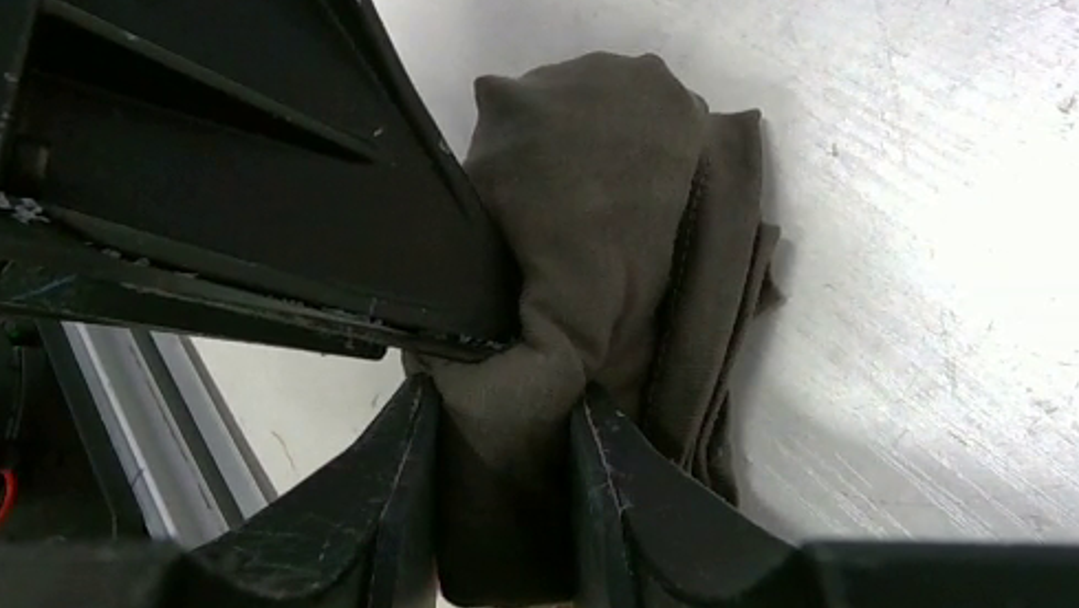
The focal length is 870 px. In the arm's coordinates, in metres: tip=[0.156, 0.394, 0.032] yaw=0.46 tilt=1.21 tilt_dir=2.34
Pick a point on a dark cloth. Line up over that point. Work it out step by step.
Dark cloth: pixel (619, 190)
Spot straight below the gripper: (493, 386)
Error right in the image ≈ 0.024 m
Error up in the image ≈ 0.031 m
Image right, in the arm's axes = (cos(yaw), sin(yaw)) = (cos(0.46), sin(0.46)) = (0.896, 0.444)
Image up, in the arm's axes = (-sin(yaw), cos(yaw)) = (-0.444, 0.896)
Move = error right × image right + error up × image up = 0.024 × (0.896, 0.444) + 0.031 × (-0.444, 0.896) = (0.008, 0.038) m
New position = tip + move = (0.156, 0.394) + (0.008, 0.038) = (0.164, 0.432) m
Length of the move = √(0.008² + 0.038²) = 0.039 m
Lined up before moving (within 0.02 m)? 0.039 ≥ 0.02, so no
